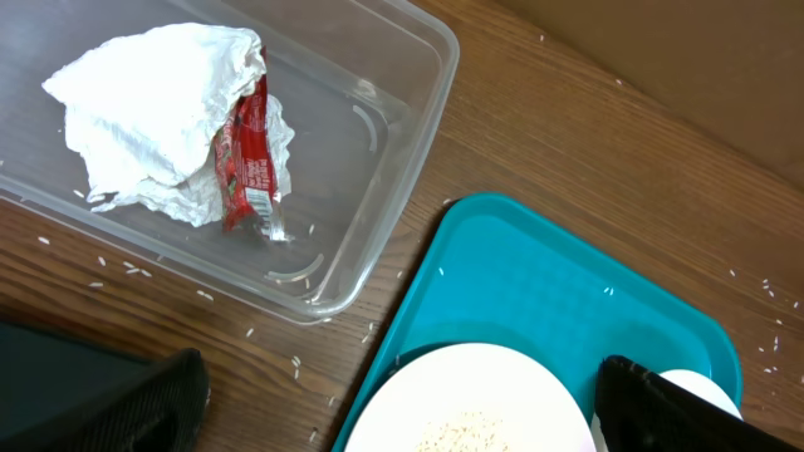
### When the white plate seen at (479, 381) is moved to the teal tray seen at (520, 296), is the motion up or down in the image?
up

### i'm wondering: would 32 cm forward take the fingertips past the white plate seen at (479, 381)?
yes

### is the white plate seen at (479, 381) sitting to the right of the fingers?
yes

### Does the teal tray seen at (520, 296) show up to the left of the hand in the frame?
no

